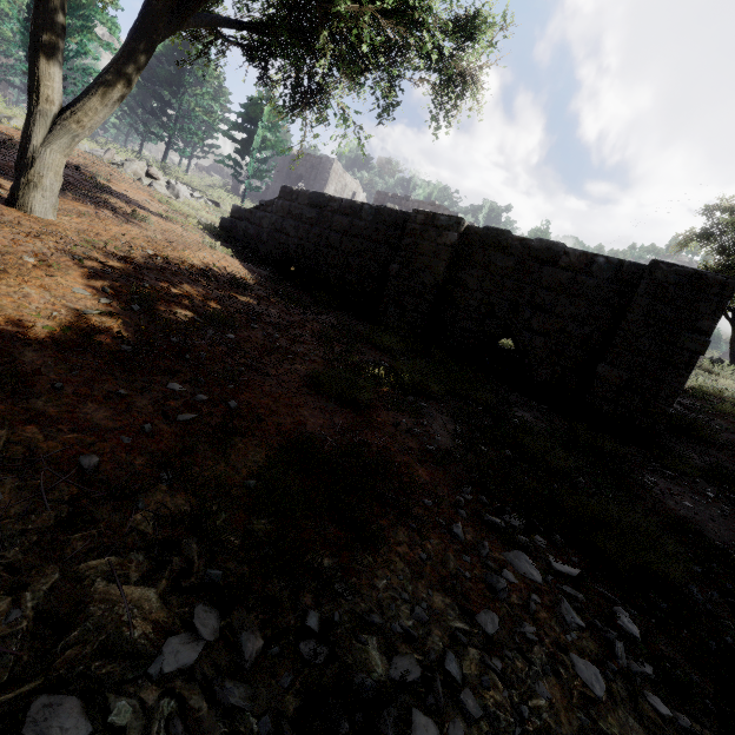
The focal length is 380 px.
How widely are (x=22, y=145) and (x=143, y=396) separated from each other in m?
5.00

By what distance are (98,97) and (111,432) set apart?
5618 mm

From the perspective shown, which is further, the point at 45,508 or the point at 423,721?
the point at 45,508

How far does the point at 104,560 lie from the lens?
1728mm

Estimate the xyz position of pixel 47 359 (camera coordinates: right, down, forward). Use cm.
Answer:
(-241, -6, 281)

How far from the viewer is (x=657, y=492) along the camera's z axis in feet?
16.7

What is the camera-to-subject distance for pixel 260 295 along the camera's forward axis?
7.73 meters

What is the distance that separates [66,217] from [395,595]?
24.2 feet

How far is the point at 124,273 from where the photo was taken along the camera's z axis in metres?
4.96

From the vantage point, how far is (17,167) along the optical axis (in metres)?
5.26

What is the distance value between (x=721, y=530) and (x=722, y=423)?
20.2 feet

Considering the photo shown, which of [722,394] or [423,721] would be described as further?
[722,394]

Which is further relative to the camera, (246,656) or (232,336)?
(232,336)

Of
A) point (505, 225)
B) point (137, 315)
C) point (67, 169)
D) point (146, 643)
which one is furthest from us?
point (505, 225)

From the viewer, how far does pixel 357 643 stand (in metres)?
1.84

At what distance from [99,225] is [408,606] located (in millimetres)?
7316

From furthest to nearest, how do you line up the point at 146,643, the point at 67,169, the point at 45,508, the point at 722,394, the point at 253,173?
the point at 253,173 → the point at 722,394 → the point at 67,169 → the point at 45,508 → the point at 146,643

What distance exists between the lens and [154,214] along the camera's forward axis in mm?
9399

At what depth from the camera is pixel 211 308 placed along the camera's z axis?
5.48 m

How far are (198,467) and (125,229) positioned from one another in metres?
6.20

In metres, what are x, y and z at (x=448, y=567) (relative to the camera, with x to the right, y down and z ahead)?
(0.54, 1.34, 2.54)

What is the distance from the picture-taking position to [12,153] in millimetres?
8013

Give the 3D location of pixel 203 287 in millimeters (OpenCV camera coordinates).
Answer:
(-2717, -1314, 6176)
